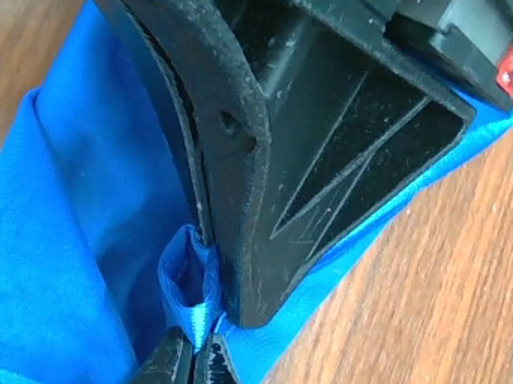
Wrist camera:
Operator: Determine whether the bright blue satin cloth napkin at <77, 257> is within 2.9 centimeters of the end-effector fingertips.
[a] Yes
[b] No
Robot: [b]
